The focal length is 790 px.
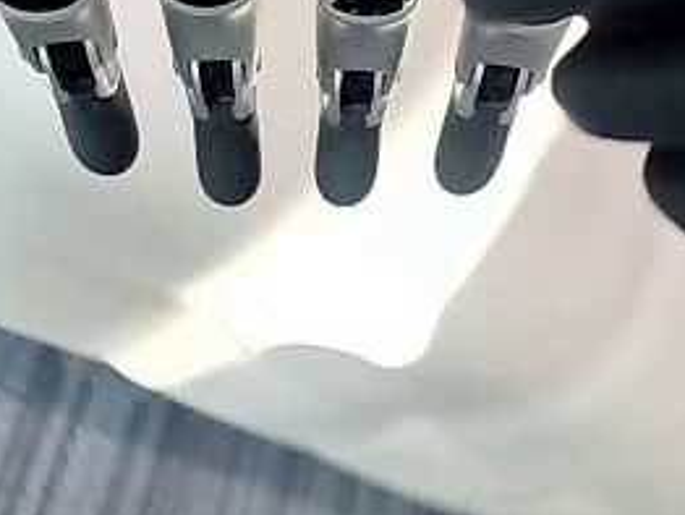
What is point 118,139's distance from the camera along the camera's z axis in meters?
0.165

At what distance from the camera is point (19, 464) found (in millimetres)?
579

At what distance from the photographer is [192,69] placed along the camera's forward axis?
15.5cm

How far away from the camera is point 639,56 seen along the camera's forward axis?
0.062 metres

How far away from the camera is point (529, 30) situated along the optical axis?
0.426ft

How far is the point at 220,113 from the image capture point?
16.8 cm

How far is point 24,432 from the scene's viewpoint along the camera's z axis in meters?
0.586

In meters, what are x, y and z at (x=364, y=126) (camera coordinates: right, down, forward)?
(0.005, -0.029, 0.177)

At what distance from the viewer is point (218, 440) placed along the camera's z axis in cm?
67.5

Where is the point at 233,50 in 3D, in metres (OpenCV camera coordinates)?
(-0.020, -0.038, 0.150)

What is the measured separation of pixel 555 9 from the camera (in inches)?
2.64

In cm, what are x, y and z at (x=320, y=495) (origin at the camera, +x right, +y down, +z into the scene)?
(-2.0, 21.8, 71.2)
